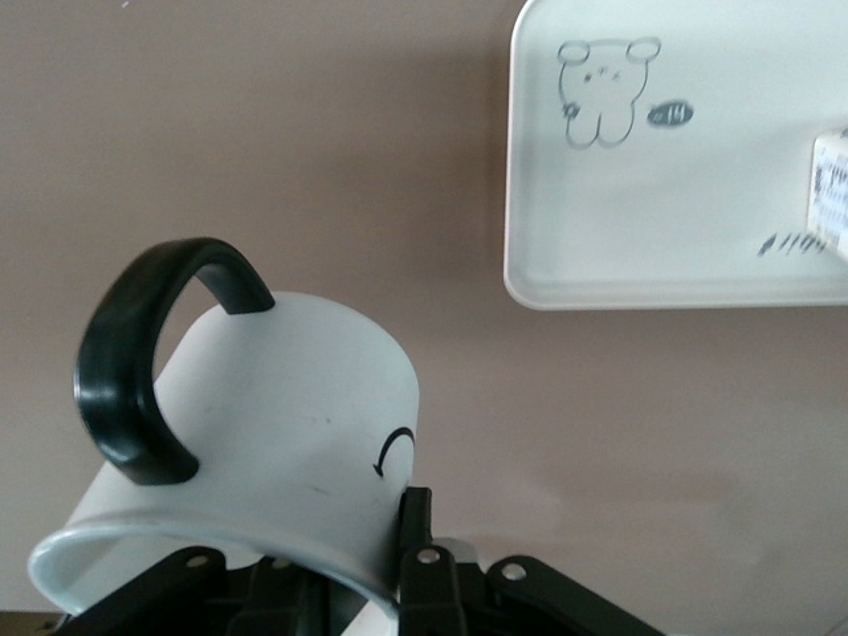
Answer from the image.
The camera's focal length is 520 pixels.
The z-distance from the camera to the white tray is 13.2 in.
